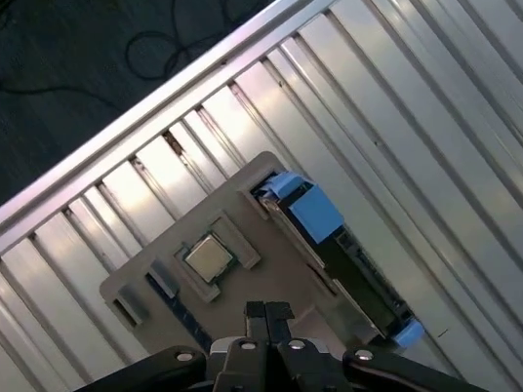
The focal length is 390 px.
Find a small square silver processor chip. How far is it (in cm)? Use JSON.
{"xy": [209, 257], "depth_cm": 34.9}
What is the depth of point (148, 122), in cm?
38.3
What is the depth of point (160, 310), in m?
0.36
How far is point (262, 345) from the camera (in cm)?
11.9
